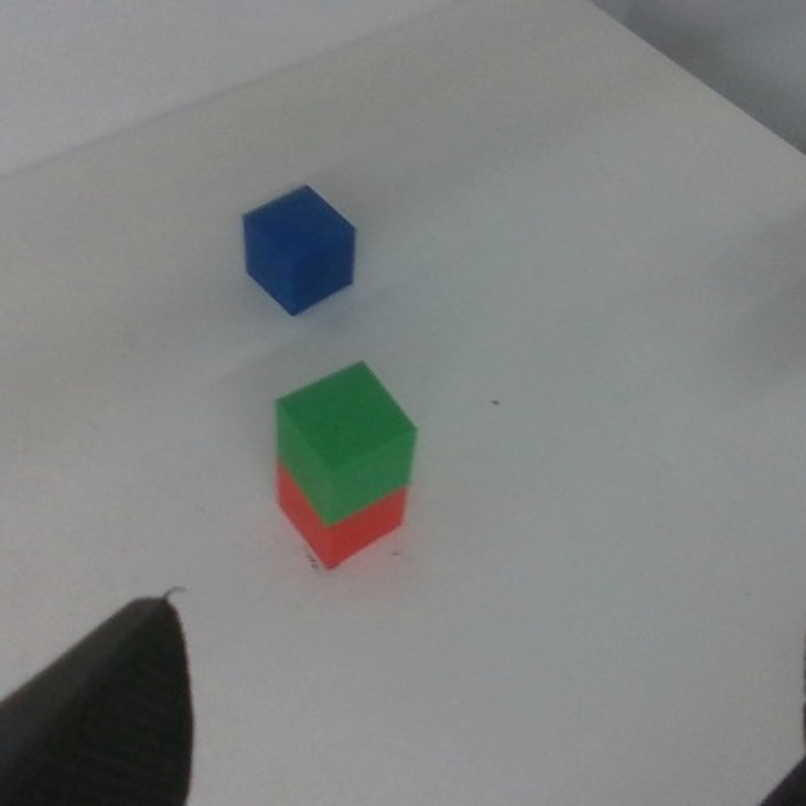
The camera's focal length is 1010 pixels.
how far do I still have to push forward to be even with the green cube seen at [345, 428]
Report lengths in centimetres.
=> 34.5 cm.
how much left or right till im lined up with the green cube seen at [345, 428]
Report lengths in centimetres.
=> Left 6.0 cm.
